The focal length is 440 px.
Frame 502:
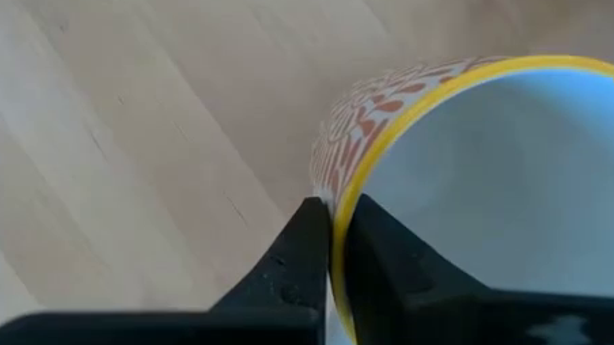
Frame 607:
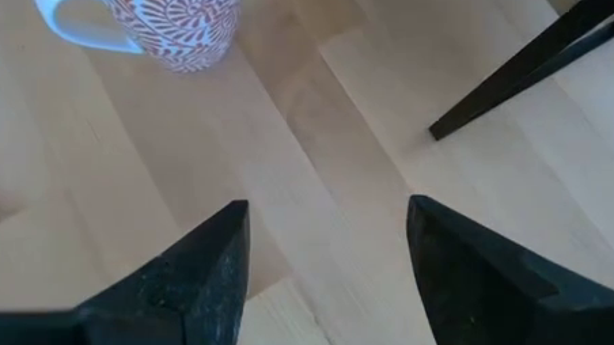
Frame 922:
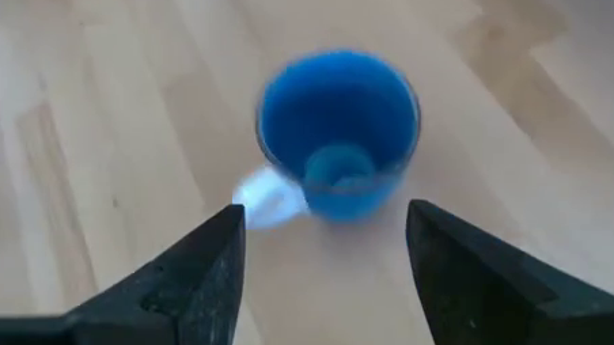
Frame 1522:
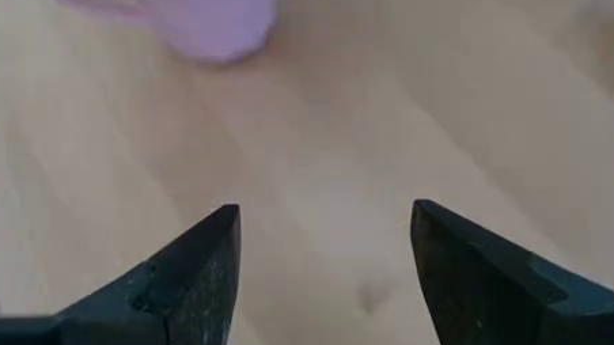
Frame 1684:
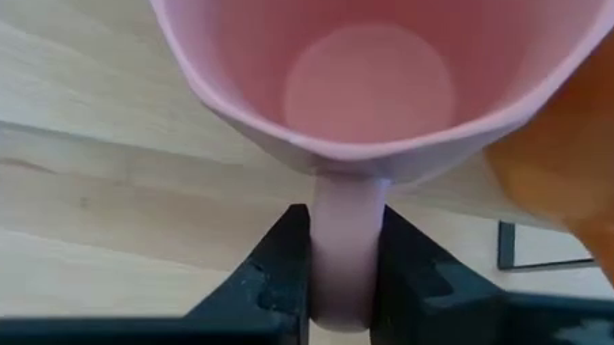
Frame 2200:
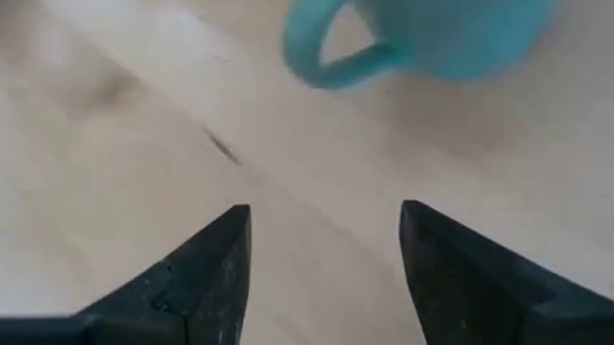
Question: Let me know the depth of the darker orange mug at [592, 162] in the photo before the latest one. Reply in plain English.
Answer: From where the picture was taken, the darker orange mug at [592, 162] in the photo before the latest one is about 124 millimeters away.

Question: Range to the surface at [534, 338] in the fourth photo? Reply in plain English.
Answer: In camera coordinates, the surface at [534, 338] in the fourth photo has a depth of 65 millimeters.

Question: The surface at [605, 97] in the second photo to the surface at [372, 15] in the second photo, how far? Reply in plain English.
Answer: The straight-line distance between the surface at [605, 97] in the second photo and the surface at [372, 15] in the second photo is 178 millimeters.

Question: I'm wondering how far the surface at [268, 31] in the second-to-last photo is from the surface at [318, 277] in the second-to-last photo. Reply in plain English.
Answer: Straight-line distance, the surface at [318, 277] in the second-to-last photo to the surface at [268, 31] in the second-to-last photo: 70 millimeters.

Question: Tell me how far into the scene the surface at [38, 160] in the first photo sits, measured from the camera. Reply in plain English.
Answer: The camera's distance to the surface at [38, 160] in the first photo comes out to 220 millimeters.

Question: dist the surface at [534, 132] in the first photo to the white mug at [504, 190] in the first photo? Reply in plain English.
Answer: The estimated distance from the white mug at [504, 190] in the first photo to the surface at [534, 132] in the first photo is 24 millimeters.

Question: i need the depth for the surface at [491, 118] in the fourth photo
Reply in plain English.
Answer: The distance from the camera to the surface at [491, 118] in the fourth photo is 248 millimeters.

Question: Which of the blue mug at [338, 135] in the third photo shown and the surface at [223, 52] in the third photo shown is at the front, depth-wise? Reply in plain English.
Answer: Of the blue mug at [338, 135] in the third photo shown and the surface at [223, 52] in the third photo shown, the shallower in depth is the blue mug at [338, 135] in the third photo shown.

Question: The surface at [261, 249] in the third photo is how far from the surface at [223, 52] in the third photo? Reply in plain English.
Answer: Straight-line distance, the surface at [223, 52] in the third photo to the surface at [261, 249] in the third photo: 178 millimeters.

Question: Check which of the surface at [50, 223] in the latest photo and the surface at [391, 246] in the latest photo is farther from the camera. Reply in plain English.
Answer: Between the surface at [50, 223] in the latest photo and the surface at [391, 246] in the latest photo, the one lying at greater depth is the surface at [50, 223] in the latest photo.

